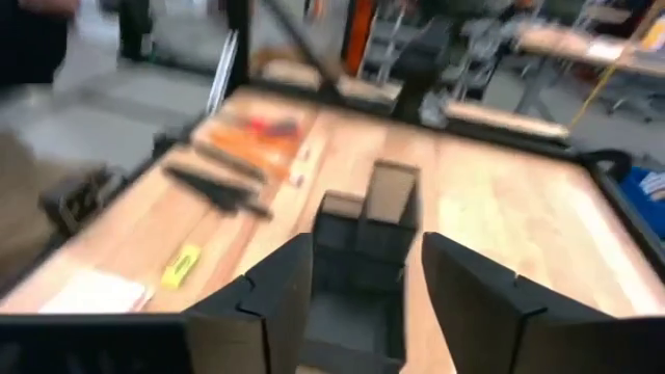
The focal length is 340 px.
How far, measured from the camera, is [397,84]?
66.2 centimetres

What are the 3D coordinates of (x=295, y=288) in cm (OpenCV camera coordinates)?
(-0.9, 2.4, 8.0)

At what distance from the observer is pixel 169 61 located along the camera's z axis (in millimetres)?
729

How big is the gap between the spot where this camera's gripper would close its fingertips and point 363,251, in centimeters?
23.8

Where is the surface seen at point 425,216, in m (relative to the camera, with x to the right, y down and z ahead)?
(0.129, 0.041, 0.479)

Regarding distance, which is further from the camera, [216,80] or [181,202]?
[216,80]

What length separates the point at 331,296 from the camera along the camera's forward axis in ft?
1.171

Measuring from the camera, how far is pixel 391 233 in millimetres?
322

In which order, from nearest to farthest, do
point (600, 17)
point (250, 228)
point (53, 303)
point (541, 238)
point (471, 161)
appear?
point (53, 303)
point (250, 228)
point (541, 238)
point (471, 161)
point (600, 17)

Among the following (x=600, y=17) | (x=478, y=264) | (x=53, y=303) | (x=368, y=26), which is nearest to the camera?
(x=478, y=264)

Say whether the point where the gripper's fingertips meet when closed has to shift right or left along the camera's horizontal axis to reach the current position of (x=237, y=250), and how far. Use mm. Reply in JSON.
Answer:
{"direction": "left", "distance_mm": 124}

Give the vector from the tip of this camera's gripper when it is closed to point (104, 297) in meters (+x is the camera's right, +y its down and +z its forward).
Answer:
(-0.228, 0.085, 0.203)

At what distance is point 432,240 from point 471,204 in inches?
17.91

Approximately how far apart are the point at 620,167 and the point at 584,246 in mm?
293

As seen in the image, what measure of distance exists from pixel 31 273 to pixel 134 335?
1.364ft

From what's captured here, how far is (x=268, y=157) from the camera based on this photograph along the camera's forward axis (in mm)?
534

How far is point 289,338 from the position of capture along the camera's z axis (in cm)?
7.6

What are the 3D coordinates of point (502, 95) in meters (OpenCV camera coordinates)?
(1.508, -0.840, 3.003)

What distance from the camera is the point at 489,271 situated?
74mm

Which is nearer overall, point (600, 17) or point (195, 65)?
point (195, 65)

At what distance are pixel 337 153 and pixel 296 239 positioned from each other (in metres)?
0.479

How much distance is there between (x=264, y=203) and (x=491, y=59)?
2.006 metres

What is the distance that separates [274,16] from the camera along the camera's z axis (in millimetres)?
627

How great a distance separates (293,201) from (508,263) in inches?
11.61

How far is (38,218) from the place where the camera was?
38.4cm

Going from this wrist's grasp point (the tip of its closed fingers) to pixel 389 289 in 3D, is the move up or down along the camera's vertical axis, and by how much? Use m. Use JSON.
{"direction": "down", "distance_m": 0.092}
